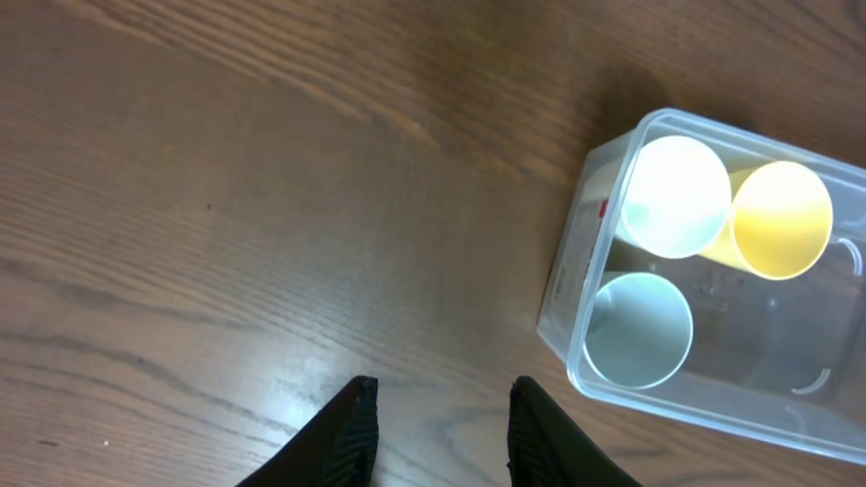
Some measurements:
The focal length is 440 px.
Are my finger tips less than 70 cm off from the white cup at (639, 333)?
A) Yes
B) No
-> A) Yes
The yellow cup at (771, 242) left of the gripper?
A) No
B) Yes
-> A) No
Along the approach direction, how far must the gripper still advance to reach the yellow cup at (771, 242)?
A) 19 cm
B) 11 cm
C) 3 cm
D) 6 cm
-> A) 19 cm
